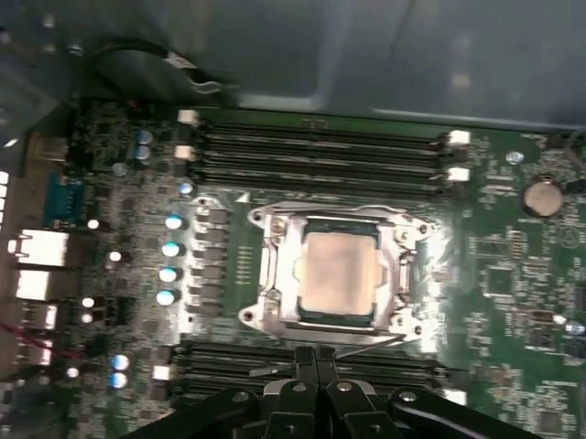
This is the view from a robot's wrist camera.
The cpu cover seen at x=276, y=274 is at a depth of 199 mm.
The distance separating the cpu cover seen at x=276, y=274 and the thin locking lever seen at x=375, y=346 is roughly 67 mm.
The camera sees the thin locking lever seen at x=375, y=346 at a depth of 197 mm.
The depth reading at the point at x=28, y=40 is 140 mm.
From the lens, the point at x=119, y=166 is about 208 mm away.
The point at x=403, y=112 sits 205 mm from the camera.
